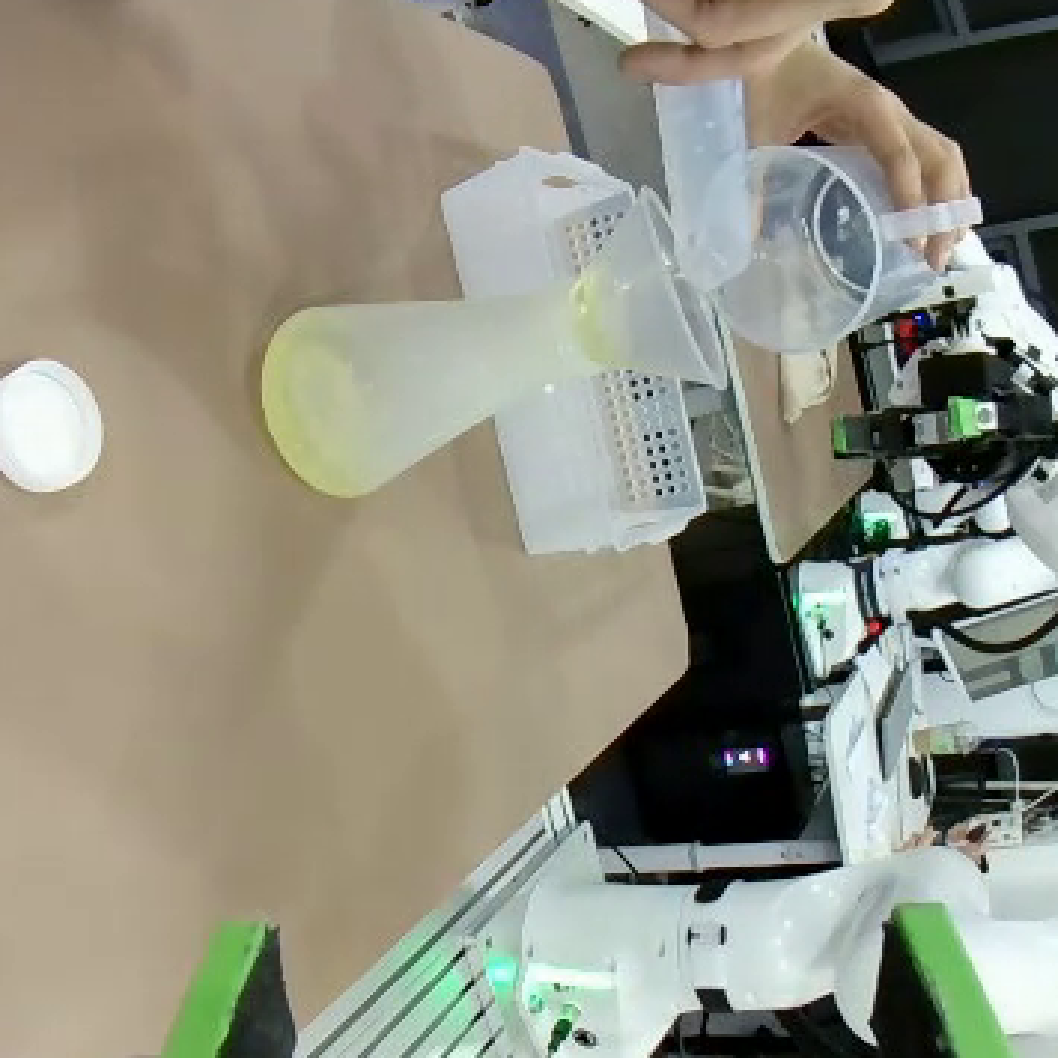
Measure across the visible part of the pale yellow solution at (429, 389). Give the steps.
Actual size ≈ 17.3 cm
Edge pixels: (266, 411), (600, 368)
Size in the image = √((600 - 266)² + (411 - 368)²) = 337 px
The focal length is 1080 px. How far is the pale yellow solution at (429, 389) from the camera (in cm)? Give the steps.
Depth = focal length · actual size / size in the image = 1080 · 17.3 / 337 = 55.4 cm
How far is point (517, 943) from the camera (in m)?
0.907
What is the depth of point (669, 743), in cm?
287.1
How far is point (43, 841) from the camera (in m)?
0.377
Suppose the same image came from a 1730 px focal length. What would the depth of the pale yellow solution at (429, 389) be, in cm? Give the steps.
Depth = focal length · actual size / size in the image = 1730 · 17.3 / 337 = 88.8 cm
